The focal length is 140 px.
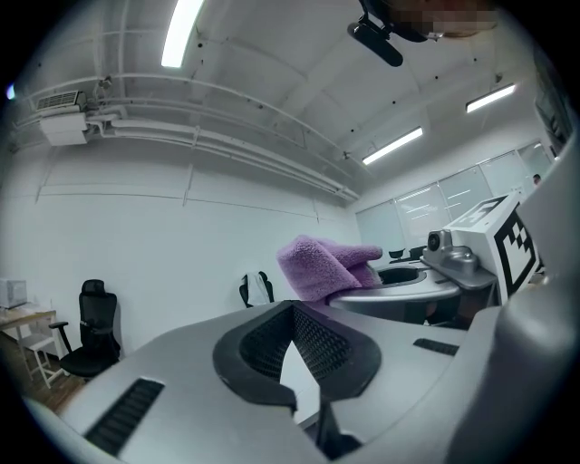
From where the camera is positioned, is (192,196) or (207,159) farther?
(207,159)

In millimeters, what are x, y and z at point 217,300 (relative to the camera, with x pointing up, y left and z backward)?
(-821, 896, -1480)

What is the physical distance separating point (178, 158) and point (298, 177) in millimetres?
1994

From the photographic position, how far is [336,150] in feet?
9.44

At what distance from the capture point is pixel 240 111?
185.2cm

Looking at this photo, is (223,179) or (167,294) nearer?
(167,294)

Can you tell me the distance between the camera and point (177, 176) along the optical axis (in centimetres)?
151.2

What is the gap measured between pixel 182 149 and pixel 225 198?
1.12 metres

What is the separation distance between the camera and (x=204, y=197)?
5.554 ft

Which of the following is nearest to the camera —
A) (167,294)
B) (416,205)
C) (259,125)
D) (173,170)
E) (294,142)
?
(167,294)

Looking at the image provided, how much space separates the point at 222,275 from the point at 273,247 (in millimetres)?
849

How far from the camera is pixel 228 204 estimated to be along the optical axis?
1.88 metres

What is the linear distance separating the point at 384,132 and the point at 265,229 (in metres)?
3.32

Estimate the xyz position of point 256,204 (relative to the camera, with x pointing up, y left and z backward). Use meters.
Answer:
(0.479, 0.544, -2.147)

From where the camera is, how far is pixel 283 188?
2596mm

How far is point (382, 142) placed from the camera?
8.290 ft

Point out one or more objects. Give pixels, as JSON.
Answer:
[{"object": "cloth", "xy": [326, 265]}]

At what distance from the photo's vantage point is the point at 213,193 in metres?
1.78
